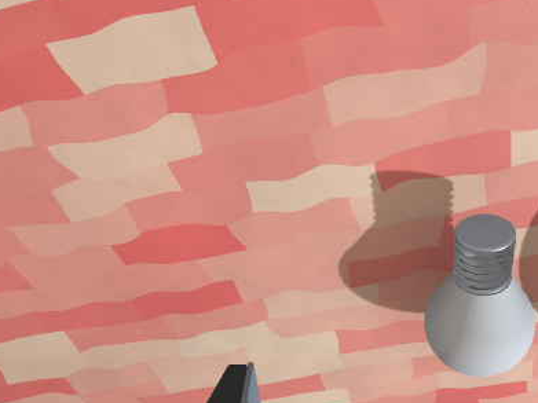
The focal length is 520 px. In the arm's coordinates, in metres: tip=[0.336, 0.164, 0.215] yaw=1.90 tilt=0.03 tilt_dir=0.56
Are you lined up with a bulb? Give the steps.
Bulb: pixel (480, 303)
Where the gripper would land: (374, 112)
Gap right in the image: about 0.047 m
Gap up in the image: about -0.069 m
Image right, in the arm's axes = (cos(yaw), sin(yaw)) = (cos(1.90), sin(1.90)) = (-0.323, 0.946)
Image up, in the arm's axes = (-sin(yaw), cos(yaw)) = (-0.946, -0.323)
Move = gap right * image right + gap up * image up = 0.047 * (-0.323, 0.946) + (-0.069) * (-0.946, -0.323) = (0.050, 0.067) m
Target = tip + move = (0.336, 0.164) + (0.050, 0.067) = (0.386, 0.231) m
Distance to move = sqrt(0.050^2 + 0.067^2) = 0.084 m
Lined up (within 0.02 m)? 0.084 >= 0.02, so no
